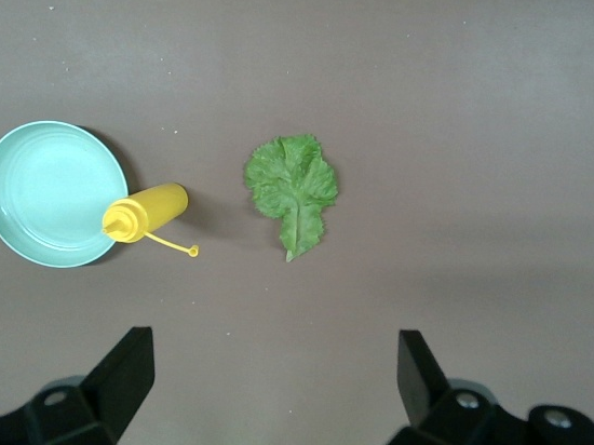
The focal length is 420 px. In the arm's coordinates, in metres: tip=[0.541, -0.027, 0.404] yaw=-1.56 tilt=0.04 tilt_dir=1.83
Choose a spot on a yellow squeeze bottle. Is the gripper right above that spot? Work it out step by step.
Yellow squeeze bottle: pixel (148, 212)
Going straight down, the gripper lands at: (307, 195)
Offset right in the picture ≈ -0.170 m
Offset up in the picture ≈ -0.001 m
Picture right, in the arm's axes = (cos(yaw), sin(yaw)) = (cos(-1.56), sin(-1.56)) = (0.011, -1.000)
Picture up, in the arm's axes = (-sin(yaw), cos(yaw)) = (1.000, 0.011)
Move = offset right × picture right + offset up × picture up = -0.170 × (0.011, -1.000) + (-0.001) × (1.000, 0.011) = (-0.003, 0.170) m
Target = tip + move = (0.541, -0.027) + (-0.003, 0.170) = (0.538, 0.143) m
Length of the move = √((-0.003)² + 0.170²) = 0.170 m
Lined up (within 0.02 m)? 0.170 ≥ 0.02, so no
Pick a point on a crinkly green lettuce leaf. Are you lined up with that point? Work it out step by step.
Crinkly green lettuce leaf: pixel (292, 187)
Going straight down, the gripper lands at: (307, 195)
Offset right in the picture ≈ -0.020 m
Offset up in the picture ≈ 0.011 m
Picture right, in the arm's axes = (cos(yaw), sin(yaw)) = (cos(-1.56), sin(-1.56)) = (0.011, -1.000)
Picture up, in the arm's axes = (-sin(yaw), cos(yaw)) = (1.000, 0.011)
Move = offset right × picture right + offset up × picture up = -0.020 × (0.011, -1.000) + 0.011 × (1.000, 0.011) = (0.011, 0.020) m
Target = tip + move = (0.541, -0.027) + (0.011, 0.020) = (0.552, -0.007) m
Length of the move = √(0.011² + 0.020²) = 0.023 m
Lined up (within 0.02 m)? 0.023 ≥ 0.02, so no
